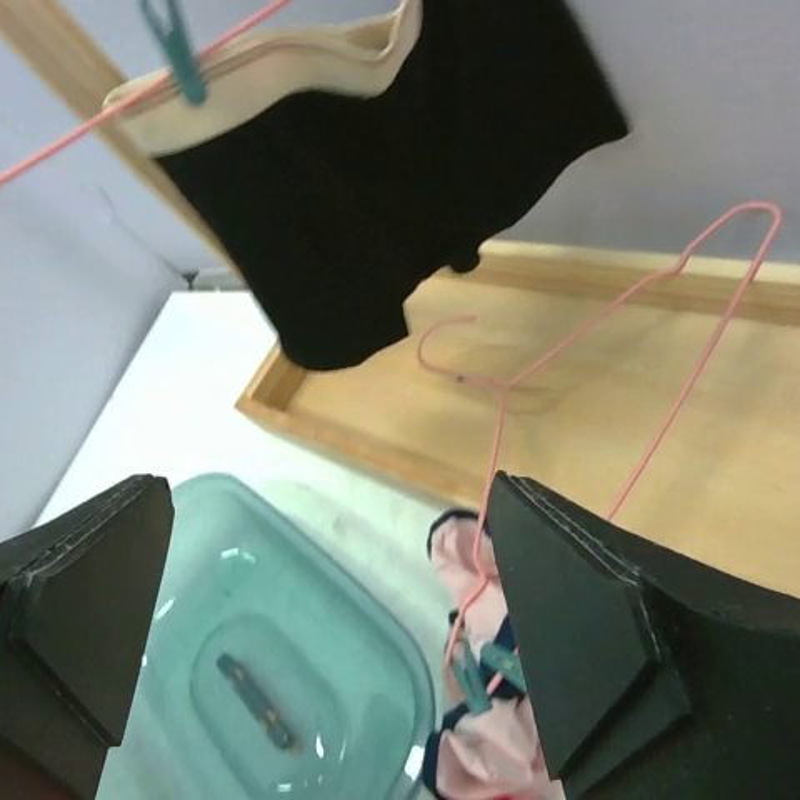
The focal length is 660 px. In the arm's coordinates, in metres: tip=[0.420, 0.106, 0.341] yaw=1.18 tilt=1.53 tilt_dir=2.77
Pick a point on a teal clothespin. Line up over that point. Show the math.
Teal clothespin: pixel (175, 45)
Going straight down, the gripper lands at: (636, 735)
Offset right in the image ≈ -0.066 m
Offset up in the image ≈ 0.243 m
Image right, in the arm's axes = (cos(yaw), sin(yaw)) = (cos(1.18), sin(1.18)) = (0.381, 0.925)
Image up, in the arm's axes = (-sin(yaw), cos(yaw)) = (-0.925, 0.381)
Move = offset right × image right + offset up × image up = -0.066 × (0.381, 0.925) + 0.243 × (-0.925, 0.381) = (-0.250, 0.032) m
Goal = tip + move = (0.420, 0.106) + (-0.250, 0.032) = (0.170, 0.138) m
Distance to move = √((-0.250)² + 0.032²) = 0.252 m
Lined up to begin with (within 0.02 m)? 0.252 ≥ 0.02, so no
